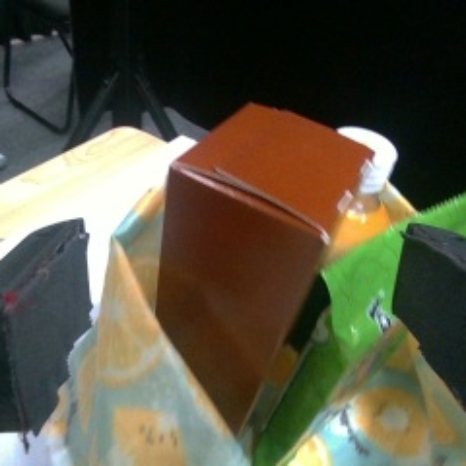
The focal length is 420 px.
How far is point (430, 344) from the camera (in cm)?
8.8
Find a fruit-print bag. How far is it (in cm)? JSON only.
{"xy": [144, 420], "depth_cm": 13.2}
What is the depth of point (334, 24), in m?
1.054
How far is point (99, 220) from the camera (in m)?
0.393
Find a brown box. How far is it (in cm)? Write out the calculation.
Position in the image: (259, 183)
Endpoints: (163, 233), (307, 291)
Size in the image = √((307 - 163)² + (291 - 233)²) = 155 px
Physical size ≈ 4.6 cm
Distance = focal length × physical size / size in the image = 420 × 4.6 / 155 = 12.5 cm
